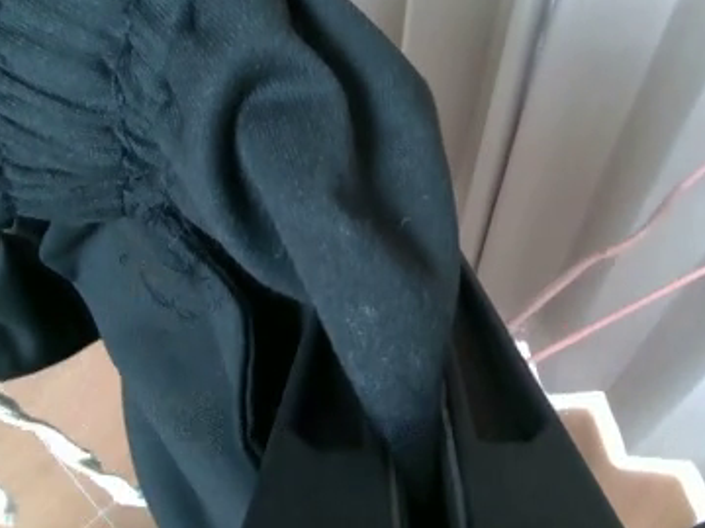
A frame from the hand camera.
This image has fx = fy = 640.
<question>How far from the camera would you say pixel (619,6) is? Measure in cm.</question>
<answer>It's 70.1cm away.</answer>
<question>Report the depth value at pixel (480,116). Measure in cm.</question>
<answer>Approximately 95.0cm.</answer>
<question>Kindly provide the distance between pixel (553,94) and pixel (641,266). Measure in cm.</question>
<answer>~29.5cm</answer>
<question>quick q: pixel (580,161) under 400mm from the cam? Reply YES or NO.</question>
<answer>NO</answer>
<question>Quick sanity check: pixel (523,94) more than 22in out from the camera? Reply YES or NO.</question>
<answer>YES</answer>
